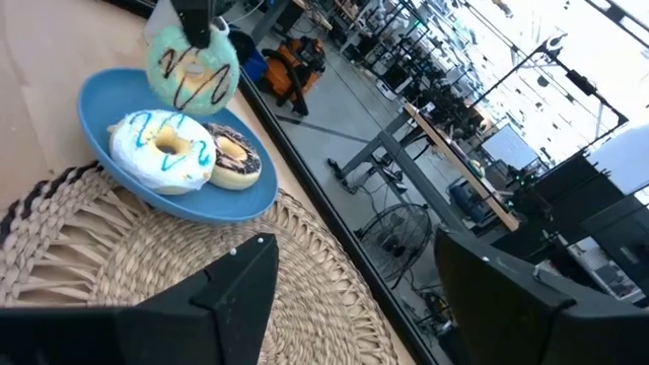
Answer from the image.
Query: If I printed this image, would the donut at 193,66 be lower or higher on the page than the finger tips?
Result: Higher
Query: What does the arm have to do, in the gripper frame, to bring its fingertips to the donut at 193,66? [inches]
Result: Left 5.2 inches, up 2.0 inches, forward 8.7 inches
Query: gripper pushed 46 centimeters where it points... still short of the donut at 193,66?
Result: Nope
